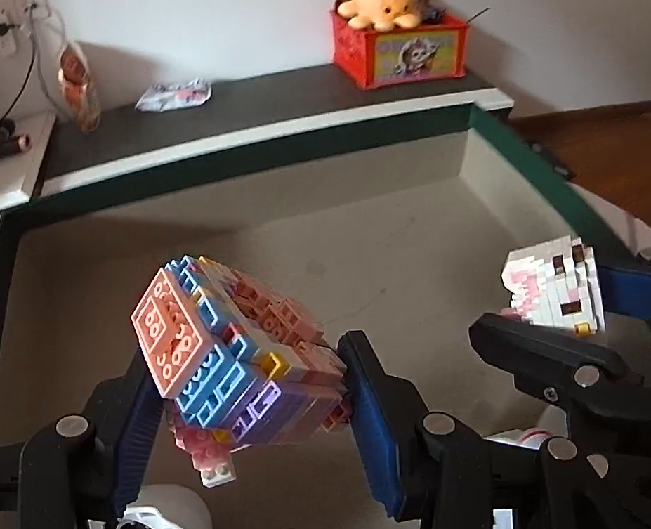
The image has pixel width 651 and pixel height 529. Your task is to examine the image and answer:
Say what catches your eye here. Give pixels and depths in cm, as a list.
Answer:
- pastel block model (222,366): 7.4 cm

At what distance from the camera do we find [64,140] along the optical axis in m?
0.888

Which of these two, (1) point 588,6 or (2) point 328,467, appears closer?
(2) point 328,467

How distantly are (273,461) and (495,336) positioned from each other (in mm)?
95

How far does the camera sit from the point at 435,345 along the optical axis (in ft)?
0.637

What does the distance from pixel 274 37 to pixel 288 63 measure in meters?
0.090

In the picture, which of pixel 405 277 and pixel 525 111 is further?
pixel 525 111

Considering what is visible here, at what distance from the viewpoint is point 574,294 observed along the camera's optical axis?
0.431 ft

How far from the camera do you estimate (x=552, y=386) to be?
10.0 cm

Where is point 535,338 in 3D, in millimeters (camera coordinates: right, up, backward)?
(61, -21, -112)

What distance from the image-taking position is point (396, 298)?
21.2 cm

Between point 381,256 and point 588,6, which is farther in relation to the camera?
point 588,6

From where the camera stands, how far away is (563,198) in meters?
0.191

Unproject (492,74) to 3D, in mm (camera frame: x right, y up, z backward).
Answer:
(627, 658, -1370)

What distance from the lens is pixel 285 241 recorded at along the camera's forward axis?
23.6 centimetres

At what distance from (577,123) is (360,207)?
1982 millimetres

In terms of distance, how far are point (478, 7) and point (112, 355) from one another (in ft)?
4.727

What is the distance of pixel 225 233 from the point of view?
0.236m
